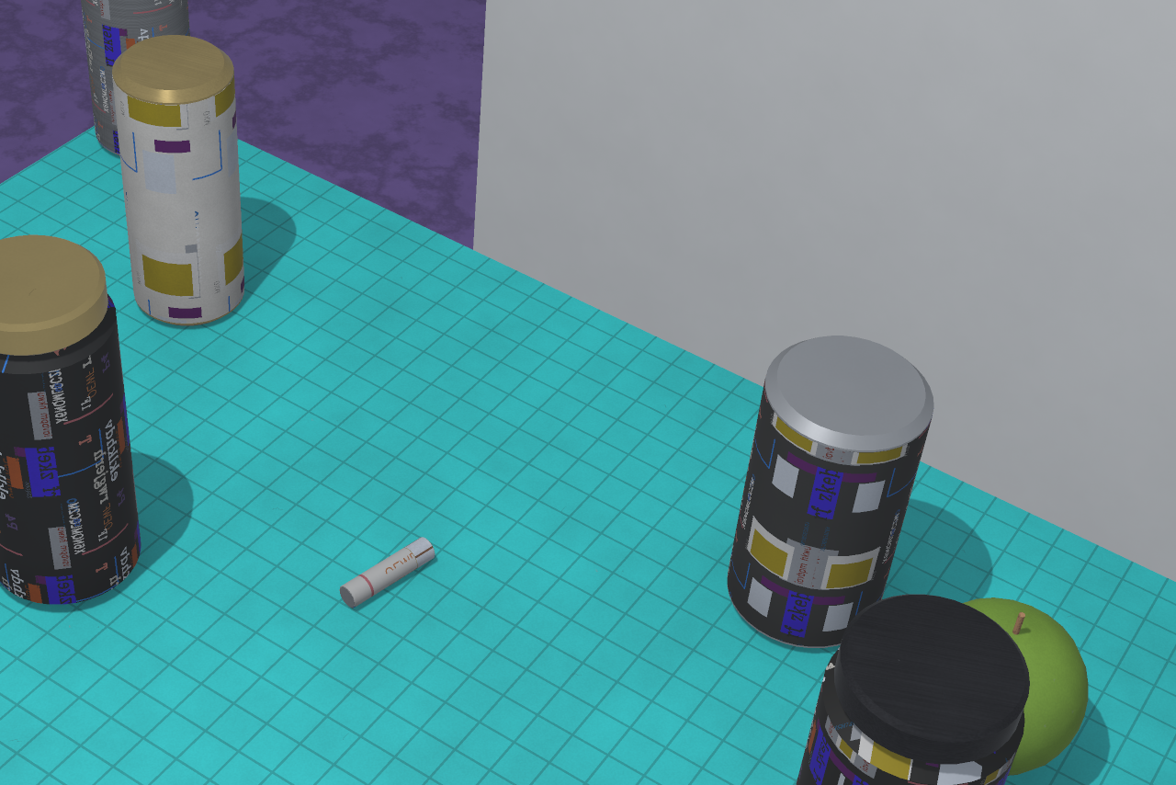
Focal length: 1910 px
A ruler laid along the can at x=180, y=177 would read about 14 centimeters.
The estimated width of the can at x=180, y=177 is 5 centimeters.
Looking through the camera, the can at x=180, y=177 is about 85 centimeters away.
